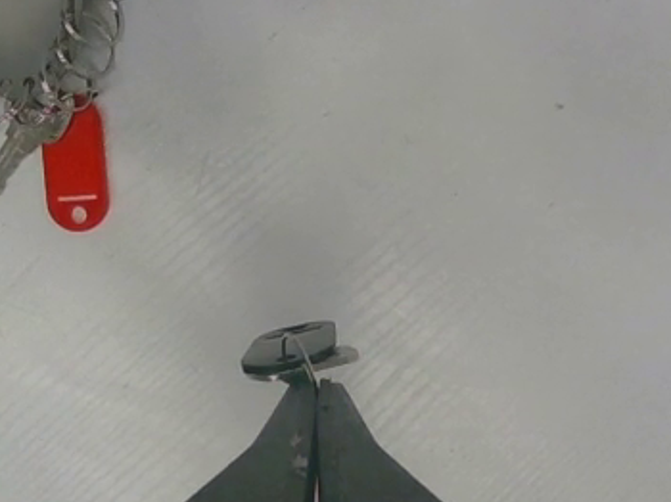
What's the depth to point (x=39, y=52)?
0.268 metres

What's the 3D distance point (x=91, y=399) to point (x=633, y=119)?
0.225 metres

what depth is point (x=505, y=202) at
0.279 metres

